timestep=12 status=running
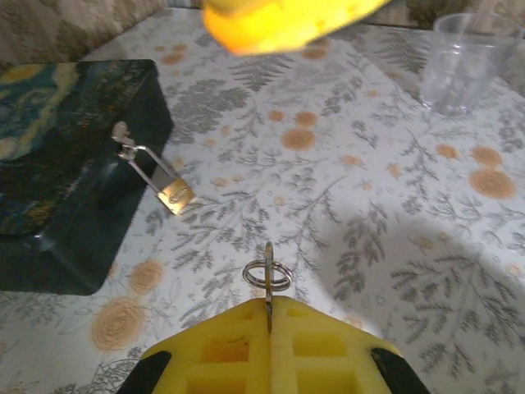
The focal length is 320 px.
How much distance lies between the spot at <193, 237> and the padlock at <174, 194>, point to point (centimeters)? 4.5 cm
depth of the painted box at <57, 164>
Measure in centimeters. 24.5 cm
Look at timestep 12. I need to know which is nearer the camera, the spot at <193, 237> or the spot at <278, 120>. the spot at <193, 237>
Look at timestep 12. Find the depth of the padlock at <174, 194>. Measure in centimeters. 30.7 cm
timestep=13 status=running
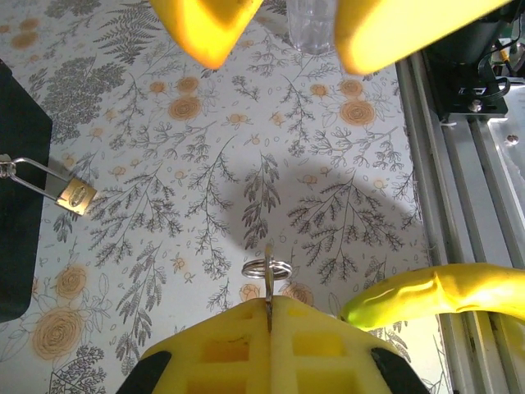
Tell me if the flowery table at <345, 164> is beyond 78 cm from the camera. no
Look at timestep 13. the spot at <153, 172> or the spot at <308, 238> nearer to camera the spot at <308, 238>
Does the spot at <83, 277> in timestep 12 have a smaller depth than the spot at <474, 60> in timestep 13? yes
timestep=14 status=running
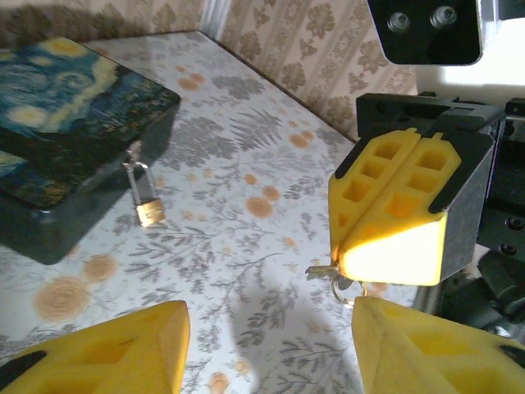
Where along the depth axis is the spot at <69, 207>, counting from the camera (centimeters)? 27.1 cm
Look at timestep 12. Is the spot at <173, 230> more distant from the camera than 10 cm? yes
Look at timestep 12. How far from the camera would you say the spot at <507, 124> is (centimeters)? 36.6 cm
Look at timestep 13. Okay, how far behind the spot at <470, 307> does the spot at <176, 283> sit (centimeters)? 7.5 cm
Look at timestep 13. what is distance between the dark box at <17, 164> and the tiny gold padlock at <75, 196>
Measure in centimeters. 6.0 cm
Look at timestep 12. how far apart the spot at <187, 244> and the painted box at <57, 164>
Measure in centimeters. 12.2 cm
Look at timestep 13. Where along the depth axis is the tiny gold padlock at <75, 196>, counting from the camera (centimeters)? 30.5 cm
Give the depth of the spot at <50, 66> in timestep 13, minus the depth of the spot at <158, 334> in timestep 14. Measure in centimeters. 36.8 cm
